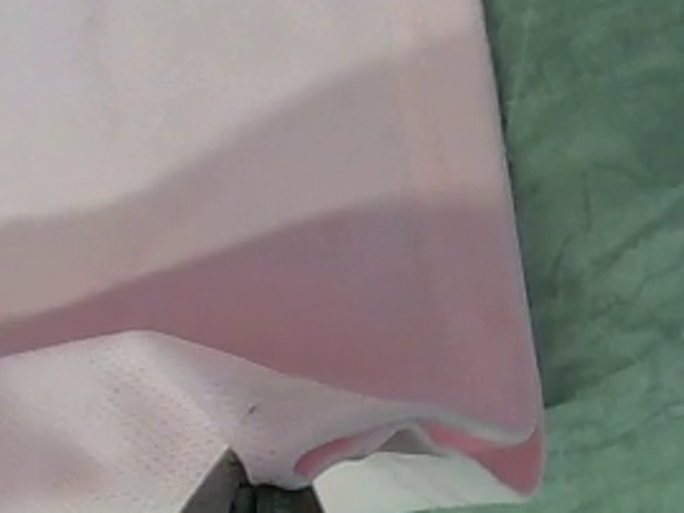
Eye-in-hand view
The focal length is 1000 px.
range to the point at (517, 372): 20.5 cm
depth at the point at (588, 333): 20.1 cm
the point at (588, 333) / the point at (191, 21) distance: 9.8 cm
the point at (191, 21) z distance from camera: 18.7 cm
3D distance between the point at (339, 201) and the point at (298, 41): 3.1 cm
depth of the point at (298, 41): 18.6 cm
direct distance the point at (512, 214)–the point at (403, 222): 2.1 cm
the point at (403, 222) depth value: 19.7 cm
